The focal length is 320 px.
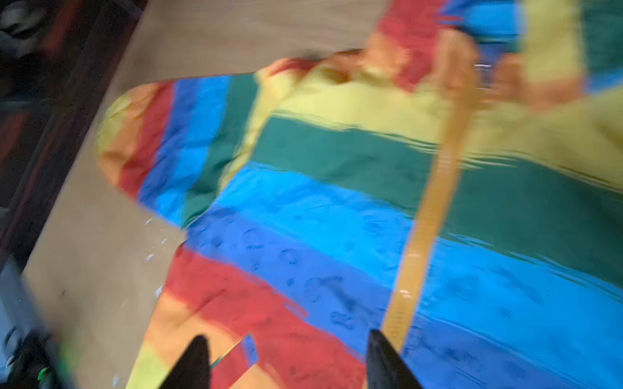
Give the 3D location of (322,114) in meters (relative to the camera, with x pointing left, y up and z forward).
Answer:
(-0.009, 0.070, 0.291)

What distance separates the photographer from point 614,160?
0.641ft

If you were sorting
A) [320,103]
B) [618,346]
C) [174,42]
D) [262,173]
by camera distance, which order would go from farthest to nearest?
[174,42] > [262,173] > [320,103] > [618,346]

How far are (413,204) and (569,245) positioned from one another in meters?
0.090

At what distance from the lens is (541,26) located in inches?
8.53

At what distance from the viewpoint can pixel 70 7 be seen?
0.516 meters

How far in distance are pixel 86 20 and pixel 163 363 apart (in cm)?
58.5

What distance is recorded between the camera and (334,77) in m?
0.290

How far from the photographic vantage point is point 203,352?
0.288ft

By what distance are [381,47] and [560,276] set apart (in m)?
0.197

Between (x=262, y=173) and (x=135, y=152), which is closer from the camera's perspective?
(x=262, y=173)

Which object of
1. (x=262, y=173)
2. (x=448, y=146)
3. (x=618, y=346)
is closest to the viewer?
(x=618, y=346)

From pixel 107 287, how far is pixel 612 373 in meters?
0.502

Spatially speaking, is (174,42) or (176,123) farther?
(174,42)

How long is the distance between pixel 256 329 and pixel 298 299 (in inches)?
1.99

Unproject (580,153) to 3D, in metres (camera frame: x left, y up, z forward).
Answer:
(-0.155, 0.023, 0.203)

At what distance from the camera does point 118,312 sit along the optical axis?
1.327 ft

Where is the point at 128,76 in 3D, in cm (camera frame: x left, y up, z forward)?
(33.3, 20.1, 53.4)

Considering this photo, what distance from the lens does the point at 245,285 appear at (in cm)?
31.0

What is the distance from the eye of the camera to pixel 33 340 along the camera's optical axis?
464 mm

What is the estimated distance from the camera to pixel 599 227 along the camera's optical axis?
7.79 inches

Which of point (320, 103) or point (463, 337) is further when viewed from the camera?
point (320, 103)

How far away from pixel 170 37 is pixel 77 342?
457 mm
